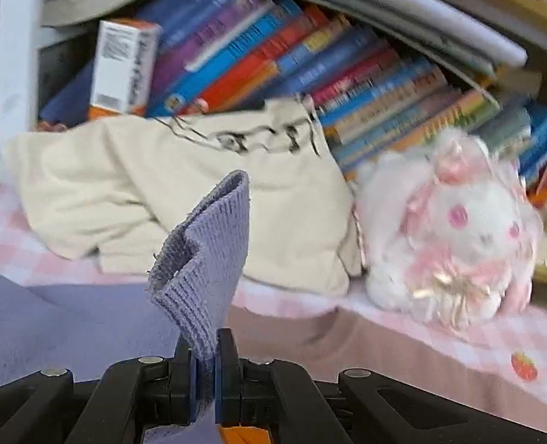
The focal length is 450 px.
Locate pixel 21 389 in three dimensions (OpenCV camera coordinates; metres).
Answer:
(-0.051, 0.035, 0.076)

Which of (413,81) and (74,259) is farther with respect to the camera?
(413,81)

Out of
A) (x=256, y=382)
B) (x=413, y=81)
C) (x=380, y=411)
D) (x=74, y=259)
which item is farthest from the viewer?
(x=413, y=81)

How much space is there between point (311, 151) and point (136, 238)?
0.197 metres

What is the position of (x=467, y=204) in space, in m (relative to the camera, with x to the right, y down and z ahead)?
(0.174, -0.016, 0.371)

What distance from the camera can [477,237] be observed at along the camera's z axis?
376 millimetres

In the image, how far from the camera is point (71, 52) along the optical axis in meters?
0.456

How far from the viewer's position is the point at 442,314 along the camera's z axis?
0.413 meters

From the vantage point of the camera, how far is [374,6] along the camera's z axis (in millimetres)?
386

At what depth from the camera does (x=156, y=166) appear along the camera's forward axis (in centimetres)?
40.1

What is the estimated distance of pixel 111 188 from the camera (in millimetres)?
395

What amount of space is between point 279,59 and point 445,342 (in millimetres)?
336

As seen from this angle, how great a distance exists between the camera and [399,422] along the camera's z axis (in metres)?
0.073

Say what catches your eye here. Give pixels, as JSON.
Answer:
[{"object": "ribbed purple sleeve cuff", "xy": [204, 263]}]

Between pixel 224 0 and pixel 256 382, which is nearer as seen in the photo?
pixel 256 382

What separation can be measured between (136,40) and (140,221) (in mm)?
173

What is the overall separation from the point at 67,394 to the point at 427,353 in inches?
13.49

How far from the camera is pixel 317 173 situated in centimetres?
44.1
